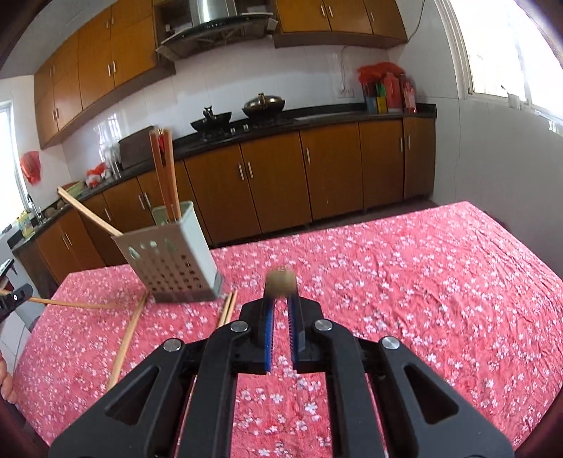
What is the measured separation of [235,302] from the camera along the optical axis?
30.5cm

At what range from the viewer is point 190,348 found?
0.07 m

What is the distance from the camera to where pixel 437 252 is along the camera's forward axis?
1.015ft

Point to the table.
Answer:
[404, 282]

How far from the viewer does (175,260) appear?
0.27 metres

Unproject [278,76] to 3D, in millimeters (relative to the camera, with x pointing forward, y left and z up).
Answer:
(1530, 23, 1302)

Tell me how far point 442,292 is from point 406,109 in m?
1.72

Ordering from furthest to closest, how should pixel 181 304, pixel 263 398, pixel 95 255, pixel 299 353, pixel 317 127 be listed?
pixel 95 255
pixel 317 127
pixel 181 304
pixel 263 398
pixel 299 353

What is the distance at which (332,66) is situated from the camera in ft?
4.96

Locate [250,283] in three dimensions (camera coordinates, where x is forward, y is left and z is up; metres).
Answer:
(0.338, 0.050, -0.087)

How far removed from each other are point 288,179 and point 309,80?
3.270 ft

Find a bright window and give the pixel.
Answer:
(510, 46)

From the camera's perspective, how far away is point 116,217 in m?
1.34

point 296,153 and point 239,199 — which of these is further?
point 239,199

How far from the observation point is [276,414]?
157mm

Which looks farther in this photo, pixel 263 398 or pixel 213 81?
pixel 213 81

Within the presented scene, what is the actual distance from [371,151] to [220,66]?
1.42 metres

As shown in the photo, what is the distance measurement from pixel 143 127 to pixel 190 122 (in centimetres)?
47.8

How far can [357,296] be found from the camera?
27.8 centimetres

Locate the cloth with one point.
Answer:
(153,332)
